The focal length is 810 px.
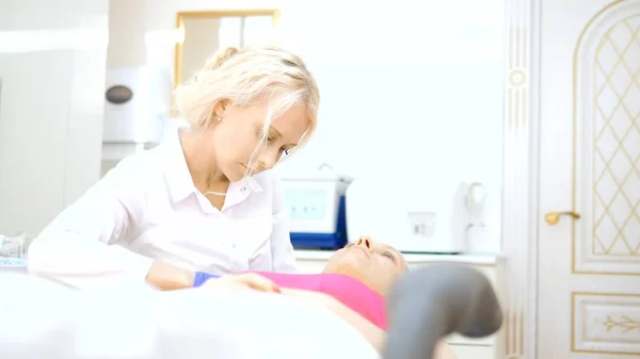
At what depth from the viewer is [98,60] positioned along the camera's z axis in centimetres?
355

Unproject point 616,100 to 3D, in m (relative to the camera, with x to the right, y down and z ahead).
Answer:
(1.29, -0.34, 3.56)

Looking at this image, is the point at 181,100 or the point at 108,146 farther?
the point at 108,146

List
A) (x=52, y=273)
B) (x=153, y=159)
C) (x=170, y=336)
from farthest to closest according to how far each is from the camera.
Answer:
1. (x=153, y=159)
2. (x=52, y=273)
3. (x=170, y=336)

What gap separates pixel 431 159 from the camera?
3.63m

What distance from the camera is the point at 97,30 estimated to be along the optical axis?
11.7 feet

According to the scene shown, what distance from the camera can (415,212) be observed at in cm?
319

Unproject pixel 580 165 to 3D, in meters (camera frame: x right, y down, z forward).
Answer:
(1.14, -0.06, 3.55)

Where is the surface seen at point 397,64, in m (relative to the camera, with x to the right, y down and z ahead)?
(0.35, -0.52, 3.70)

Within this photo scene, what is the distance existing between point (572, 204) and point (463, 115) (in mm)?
608

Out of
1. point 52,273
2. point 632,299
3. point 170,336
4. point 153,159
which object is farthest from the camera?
point 632,299

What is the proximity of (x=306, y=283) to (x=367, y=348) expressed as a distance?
568mm

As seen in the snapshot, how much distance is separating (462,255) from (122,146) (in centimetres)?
161

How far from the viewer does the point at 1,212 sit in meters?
3.48

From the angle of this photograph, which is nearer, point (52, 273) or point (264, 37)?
point (52, 273)

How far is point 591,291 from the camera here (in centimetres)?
348

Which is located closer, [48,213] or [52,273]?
[52,273]

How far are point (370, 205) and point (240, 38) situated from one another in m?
1.16

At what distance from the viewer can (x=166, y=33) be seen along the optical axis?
3.94 metres

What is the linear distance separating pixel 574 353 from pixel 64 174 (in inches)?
90.3

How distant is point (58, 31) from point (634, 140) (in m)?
2.53

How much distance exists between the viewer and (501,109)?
3.57 metres

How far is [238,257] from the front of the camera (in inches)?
60.5
